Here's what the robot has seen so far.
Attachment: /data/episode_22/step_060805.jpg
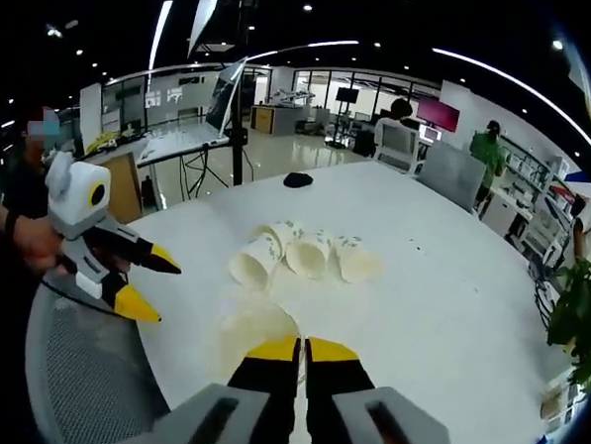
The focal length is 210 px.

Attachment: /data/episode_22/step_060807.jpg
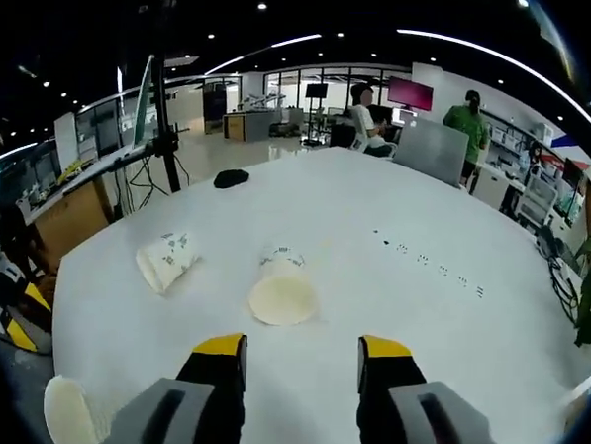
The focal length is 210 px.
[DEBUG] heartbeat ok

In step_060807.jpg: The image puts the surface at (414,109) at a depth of 224.9cm.
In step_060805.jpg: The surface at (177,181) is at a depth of 233.6cm.
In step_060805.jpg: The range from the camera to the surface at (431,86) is 291.0cm.
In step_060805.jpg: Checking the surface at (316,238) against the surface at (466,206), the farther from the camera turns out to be the surface at (466,206).
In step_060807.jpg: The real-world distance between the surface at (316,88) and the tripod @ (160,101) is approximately 396.4cm.
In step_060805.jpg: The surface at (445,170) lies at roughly 118.1cm from the camera.
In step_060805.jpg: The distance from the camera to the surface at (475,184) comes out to 100.8cm.
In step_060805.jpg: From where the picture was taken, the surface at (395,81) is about 343.6cm away.
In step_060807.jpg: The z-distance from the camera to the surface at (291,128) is 492.8cm.
